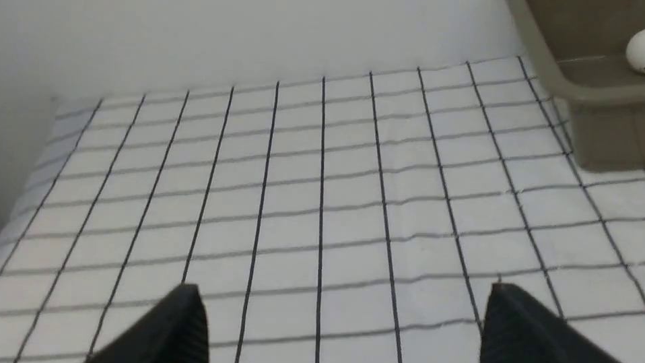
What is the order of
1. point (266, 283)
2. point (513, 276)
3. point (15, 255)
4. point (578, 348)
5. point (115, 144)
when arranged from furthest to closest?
point (115, 144)
point (15, 255)
point (266, 283)
point (513, 276)
point (578, 348)

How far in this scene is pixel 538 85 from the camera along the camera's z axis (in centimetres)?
55.3

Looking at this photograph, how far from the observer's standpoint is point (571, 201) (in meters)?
0.43

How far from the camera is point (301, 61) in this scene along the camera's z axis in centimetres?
61.8

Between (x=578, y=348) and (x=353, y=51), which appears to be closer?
(x=578, y=348)

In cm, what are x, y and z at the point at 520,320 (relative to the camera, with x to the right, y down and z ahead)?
(3.2, 2.3, 9.9)

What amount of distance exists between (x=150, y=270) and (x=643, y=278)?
0.33m

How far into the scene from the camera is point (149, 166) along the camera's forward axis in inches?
21.43

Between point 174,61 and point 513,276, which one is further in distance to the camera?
point 174,61

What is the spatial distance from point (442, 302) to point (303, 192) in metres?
0.15

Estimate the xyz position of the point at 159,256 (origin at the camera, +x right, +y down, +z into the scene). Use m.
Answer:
(-0.119, 0.055, 0.450)

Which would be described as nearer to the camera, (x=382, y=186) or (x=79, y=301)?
(x=79, y=301)

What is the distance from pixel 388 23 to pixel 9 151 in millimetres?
464

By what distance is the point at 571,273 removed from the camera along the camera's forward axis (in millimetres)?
379

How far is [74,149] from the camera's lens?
0.59 metres

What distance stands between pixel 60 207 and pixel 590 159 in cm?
42.4

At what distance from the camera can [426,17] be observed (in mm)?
579

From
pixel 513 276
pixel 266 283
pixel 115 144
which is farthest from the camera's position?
pixel 115 144

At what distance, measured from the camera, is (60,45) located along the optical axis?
623mm

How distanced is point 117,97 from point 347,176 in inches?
11.84

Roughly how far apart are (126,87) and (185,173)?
17.9 centimetres

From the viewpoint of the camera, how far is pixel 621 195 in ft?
1.40

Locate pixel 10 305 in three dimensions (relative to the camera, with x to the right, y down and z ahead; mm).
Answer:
(-218, 87, 431)
